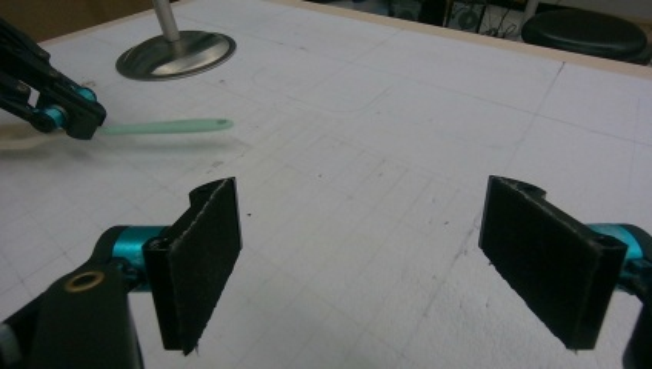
> Which is nearer to us in this shot, the spot at pixel (259,229) or the spot at pixel (77,86)?
[a] the spot at pixel (77,86) [b] the spot at pixel (259,229)
b
> Would you say the spot at pixel (29,191) or the spot at pixel (609,216) is farther from the camera?
[a] the spot at pixel (609,216) [b] the spot at pixel (29,191)
b
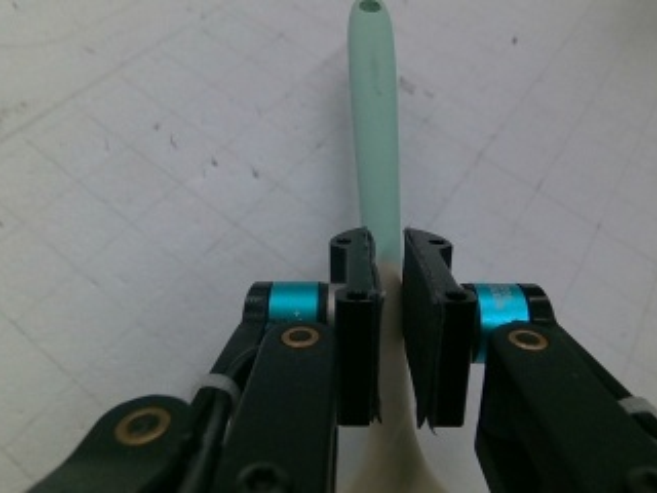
> Which is nearer to us in this shot, the spot at pixel (397,21) or the spot at pixel (423,212)?
[a] the spot at pixel (397,21) [b] the spot at pixel (423,212)
b
> Would you say the spot at pixel (136,395) or the spot at pixel (191,101) is farther from the camera?
[a] the spot at pixel (191,101) [b] the spot at pixel (136,395)
a
